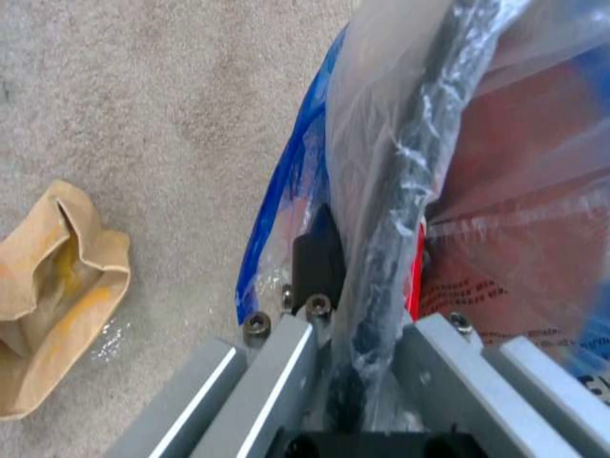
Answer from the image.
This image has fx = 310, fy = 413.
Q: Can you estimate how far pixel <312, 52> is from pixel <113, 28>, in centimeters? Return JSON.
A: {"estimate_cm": 23.6}
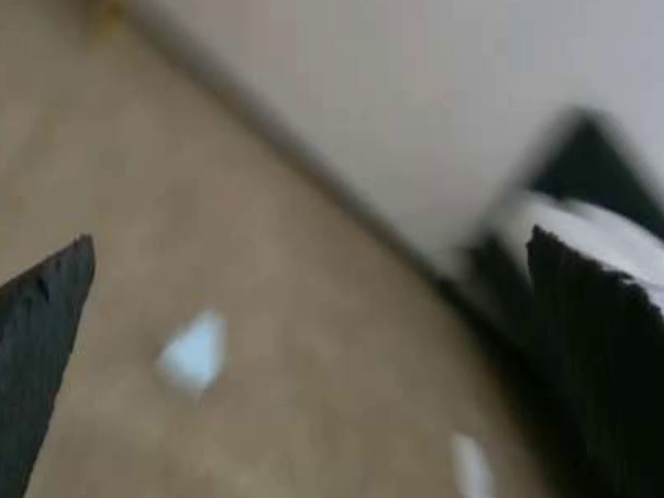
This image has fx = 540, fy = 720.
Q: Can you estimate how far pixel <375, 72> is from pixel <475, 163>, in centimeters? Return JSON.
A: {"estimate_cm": 53.2}
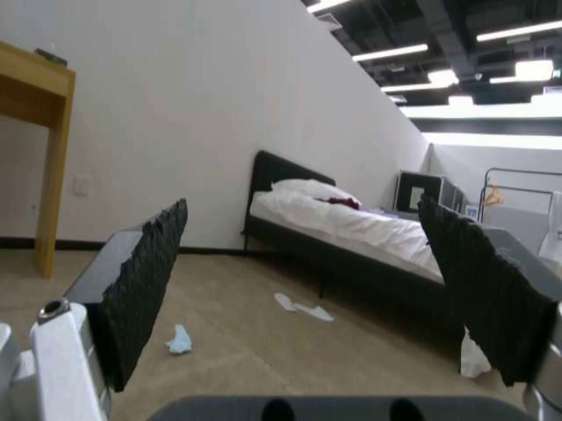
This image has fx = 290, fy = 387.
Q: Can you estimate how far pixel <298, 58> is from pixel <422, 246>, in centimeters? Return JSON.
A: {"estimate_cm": 213.9}
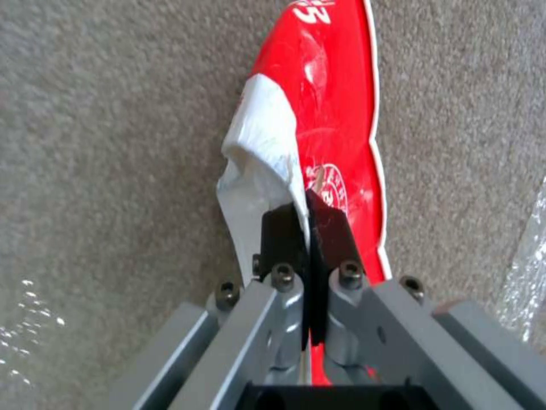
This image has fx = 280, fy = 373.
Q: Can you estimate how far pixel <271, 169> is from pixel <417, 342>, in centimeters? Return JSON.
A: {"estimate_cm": 6.7}
